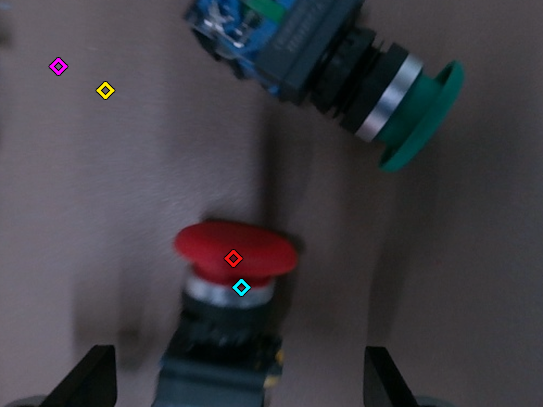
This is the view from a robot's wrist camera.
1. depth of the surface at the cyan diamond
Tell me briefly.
123 millimeters from the camera.
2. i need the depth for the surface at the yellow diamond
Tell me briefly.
Around 147 millimeters.
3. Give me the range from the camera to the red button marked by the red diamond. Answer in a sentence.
It's roughly 120 millimeters from the lens.
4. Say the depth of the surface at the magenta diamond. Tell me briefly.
Close to 146 millimeters.
